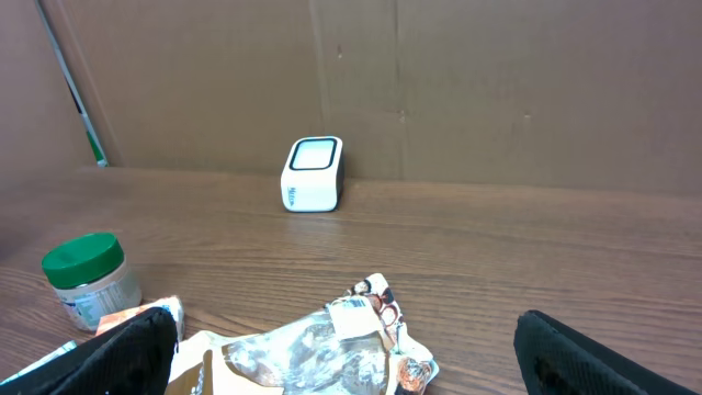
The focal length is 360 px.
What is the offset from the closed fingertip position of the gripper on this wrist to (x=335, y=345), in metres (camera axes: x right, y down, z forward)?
(-0.010, 0.087, 0.196)

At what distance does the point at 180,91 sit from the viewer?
769 mm

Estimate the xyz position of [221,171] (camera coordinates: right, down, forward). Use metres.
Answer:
(-0.294, -0.057, 0.824)

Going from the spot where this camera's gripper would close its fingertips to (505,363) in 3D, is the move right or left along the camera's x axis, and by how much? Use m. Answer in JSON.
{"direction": "right", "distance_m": 0.128}

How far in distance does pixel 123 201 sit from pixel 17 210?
9.11 inches

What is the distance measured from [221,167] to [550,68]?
671mm

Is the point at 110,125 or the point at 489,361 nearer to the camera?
the point at 489,361

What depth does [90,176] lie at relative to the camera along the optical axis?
0.877 metres

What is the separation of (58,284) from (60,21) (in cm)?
78.4

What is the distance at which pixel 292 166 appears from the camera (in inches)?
22.65

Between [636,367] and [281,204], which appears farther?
[281,204]

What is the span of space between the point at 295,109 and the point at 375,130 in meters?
0.162

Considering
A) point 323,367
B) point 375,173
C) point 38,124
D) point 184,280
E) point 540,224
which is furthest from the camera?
point 38,124

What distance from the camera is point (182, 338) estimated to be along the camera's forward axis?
350mm

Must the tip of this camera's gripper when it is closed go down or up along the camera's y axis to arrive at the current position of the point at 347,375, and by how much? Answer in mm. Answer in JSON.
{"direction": "down", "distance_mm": 100}

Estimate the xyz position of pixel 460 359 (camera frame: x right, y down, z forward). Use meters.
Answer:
(0.094, 0.137, 0.296)

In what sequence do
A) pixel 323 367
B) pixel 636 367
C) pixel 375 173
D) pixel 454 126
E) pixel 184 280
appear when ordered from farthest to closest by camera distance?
pixel 375 173 → pixel 454 126 → pixel 184 280 → pixel 323 367 → pixel 636 367

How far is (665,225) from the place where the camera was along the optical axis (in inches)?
17.13

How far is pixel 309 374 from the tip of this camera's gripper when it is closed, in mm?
208

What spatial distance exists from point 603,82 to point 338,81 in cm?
39.1

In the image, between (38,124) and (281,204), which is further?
(38,124)

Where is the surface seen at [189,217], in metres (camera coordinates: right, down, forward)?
(-0.267, 0.037, 0.598)

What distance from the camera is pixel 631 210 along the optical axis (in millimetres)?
474

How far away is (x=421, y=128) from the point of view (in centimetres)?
59.7

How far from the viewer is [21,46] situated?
0.838 m

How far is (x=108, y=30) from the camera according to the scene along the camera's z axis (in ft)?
2.539

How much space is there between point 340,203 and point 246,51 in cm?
34.2
